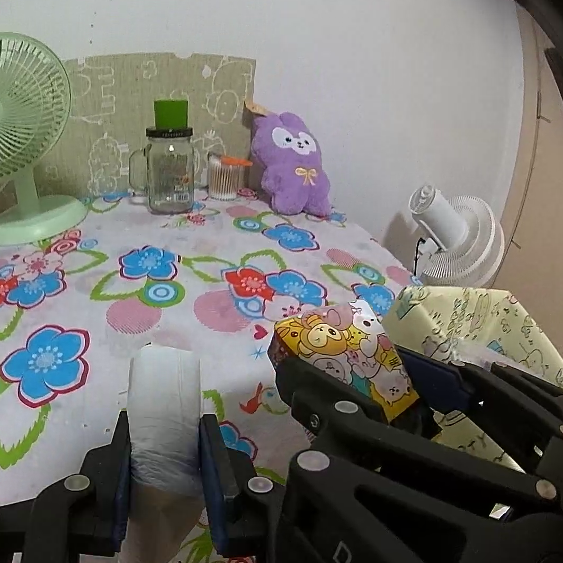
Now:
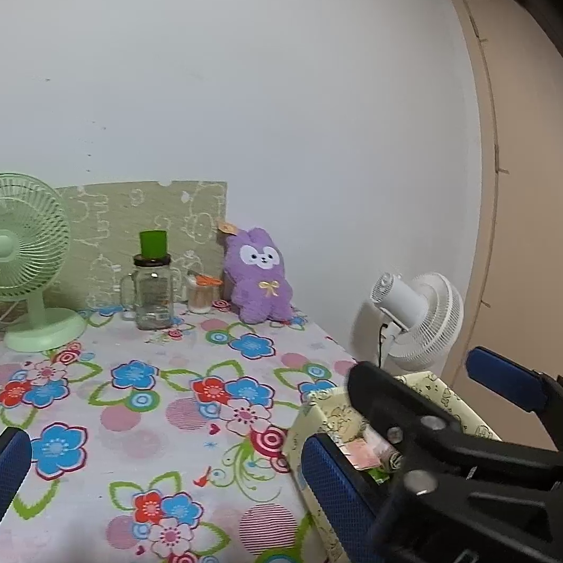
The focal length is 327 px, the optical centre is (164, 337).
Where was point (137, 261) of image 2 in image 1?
[151, 133]
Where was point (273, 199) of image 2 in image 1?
[308, 85]
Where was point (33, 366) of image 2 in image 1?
[21, 259]
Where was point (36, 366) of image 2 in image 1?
[25, 259]
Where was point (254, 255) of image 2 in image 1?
[288, 138]
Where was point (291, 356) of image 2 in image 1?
[337, 253]
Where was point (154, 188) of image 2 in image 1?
[171, 60]
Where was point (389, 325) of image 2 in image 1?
[427, 241]
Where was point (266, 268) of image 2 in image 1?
[303, 153]
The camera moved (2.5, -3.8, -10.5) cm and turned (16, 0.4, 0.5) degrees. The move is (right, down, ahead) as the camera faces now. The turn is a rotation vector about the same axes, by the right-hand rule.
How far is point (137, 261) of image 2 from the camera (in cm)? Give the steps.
Match in image 1: (151, 133)
Lens distortion: too large to triangulate
Estimated depth: about 58.6 cm
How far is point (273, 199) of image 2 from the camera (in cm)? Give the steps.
Match in image 1: (308, 85)
Lens distortion: too large to triangulate
Estimated depth: about 69.1 cm
